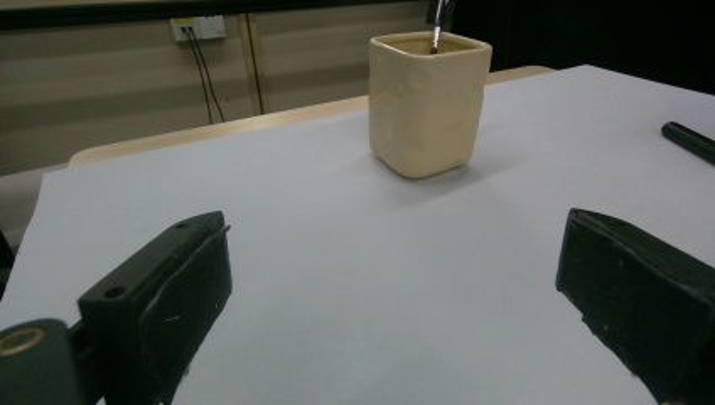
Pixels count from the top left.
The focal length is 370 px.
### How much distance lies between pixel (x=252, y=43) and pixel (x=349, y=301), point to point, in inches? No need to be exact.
54

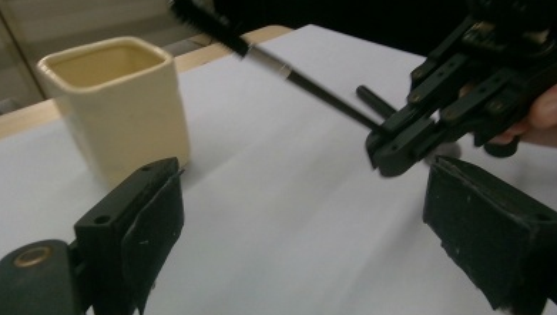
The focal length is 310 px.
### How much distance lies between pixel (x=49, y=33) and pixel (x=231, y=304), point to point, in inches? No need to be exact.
56

